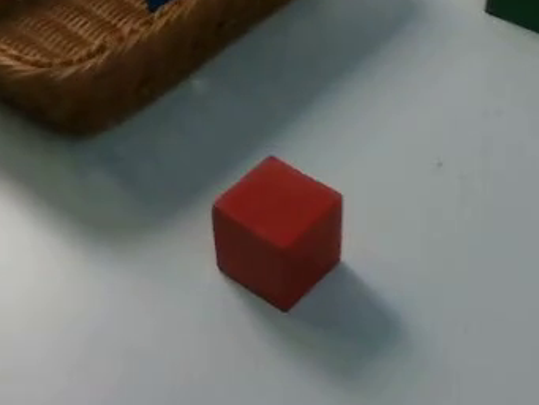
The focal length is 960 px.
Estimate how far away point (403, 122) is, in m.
0.605
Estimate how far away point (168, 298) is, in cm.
52.2
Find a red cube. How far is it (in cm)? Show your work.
Position in the image: (275, 222)
Endpoints: (243, 284), (311, 179)
Size in pixels = √((311 - 243)² + (284 - 179)²) = 125 px
True size ≈ 6.6 cm
Depth = focal length × true size / size in pixels = 960 × 6.6 / 125 = 50.7 cm
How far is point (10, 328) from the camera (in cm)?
51.6
